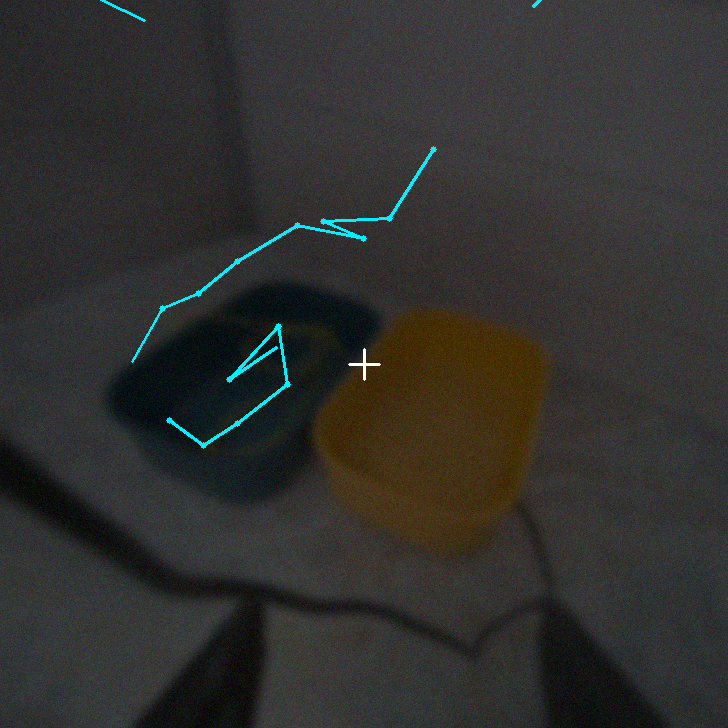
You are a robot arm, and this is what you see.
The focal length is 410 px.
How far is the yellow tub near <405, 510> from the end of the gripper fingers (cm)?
About 18.5 centimeters.
